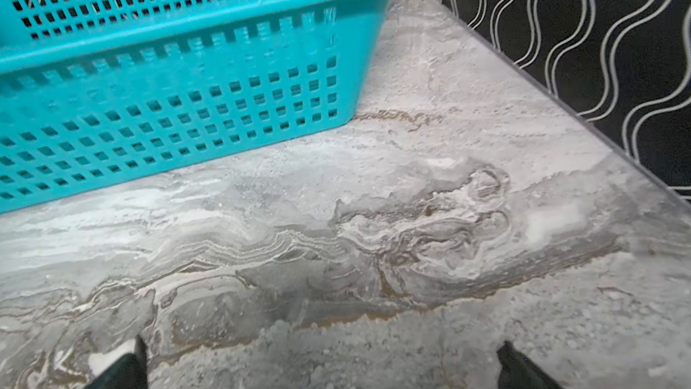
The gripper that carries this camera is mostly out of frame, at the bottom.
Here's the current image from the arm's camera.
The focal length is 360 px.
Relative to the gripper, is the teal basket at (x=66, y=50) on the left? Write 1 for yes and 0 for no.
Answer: 1
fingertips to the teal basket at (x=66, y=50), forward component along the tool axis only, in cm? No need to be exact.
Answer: 9 cm
